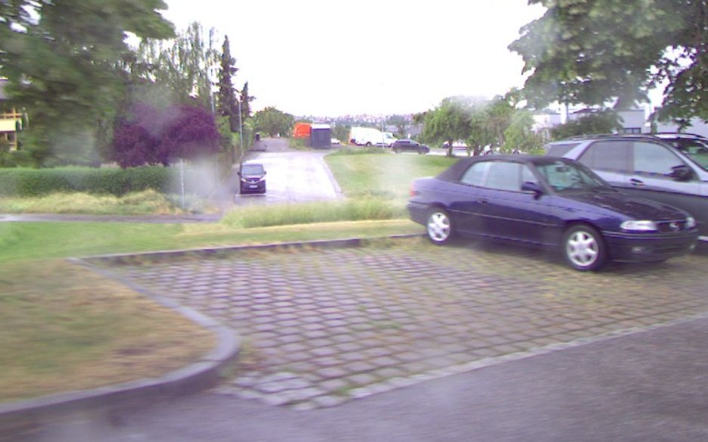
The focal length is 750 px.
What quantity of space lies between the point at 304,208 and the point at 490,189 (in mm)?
12939

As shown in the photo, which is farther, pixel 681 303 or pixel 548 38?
pixel 548 38

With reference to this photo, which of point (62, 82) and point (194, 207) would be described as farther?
point (194, 207)

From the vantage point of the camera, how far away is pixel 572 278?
8.90 meters

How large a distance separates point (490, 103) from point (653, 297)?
6303 cm

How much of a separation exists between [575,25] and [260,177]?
37.7 metres

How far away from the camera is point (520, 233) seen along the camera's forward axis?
409 inches

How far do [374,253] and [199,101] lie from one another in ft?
144

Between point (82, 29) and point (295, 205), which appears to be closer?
point (82, 29)

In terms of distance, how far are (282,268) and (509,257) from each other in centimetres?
317

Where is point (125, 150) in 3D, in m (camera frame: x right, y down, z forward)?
(-14.13, -4.10, 44.63)

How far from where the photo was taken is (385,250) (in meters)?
10.6

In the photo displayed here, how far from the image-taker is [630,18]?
11.4 metres

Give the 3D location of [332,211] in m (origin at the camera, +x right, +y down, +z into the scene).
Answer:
(-0.74, -0.29, 23.49)

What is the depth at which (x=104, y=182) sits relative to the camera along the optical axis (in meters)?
44.0

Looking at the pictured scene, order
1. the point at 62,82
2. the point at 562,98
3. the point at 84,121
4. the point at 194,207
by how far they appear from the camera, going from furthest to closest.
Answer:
1. the point at 194,207
2. the point at 562,98
3. the point at 84,121
4. the point at 62,82

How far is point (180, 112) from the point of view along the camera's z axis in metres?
46.5

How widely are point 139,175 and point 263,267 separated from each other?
3727 cm

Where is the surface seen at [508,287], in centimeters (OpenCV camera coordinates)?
(158, 65, 809)

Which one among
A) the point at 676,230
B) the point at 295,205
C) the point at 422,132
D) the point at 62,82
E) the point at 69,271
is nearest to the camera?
the point at 62,82

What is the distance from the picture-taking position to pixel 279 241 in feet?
34.0

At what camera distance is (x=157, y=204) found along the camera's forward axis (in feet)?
129

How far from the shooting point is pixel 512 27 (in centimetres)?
1438
